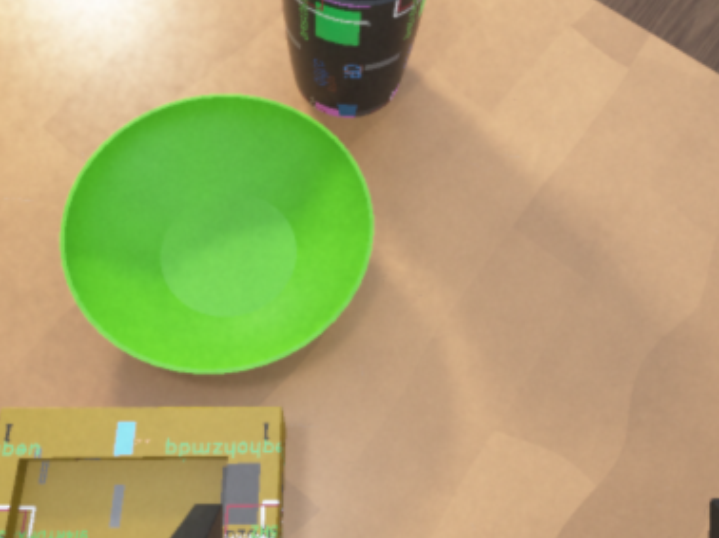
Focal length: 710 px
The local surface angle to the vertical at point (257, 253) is 90°.
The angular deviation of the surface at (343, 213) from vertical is 42°.
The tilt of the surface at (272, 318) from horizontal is 38°.
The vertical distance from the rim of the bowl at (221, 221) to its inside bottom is 3.5 centimetres.
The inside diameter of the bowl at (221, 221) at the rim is 12.6 centimetres.
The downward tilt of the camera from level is 69°.
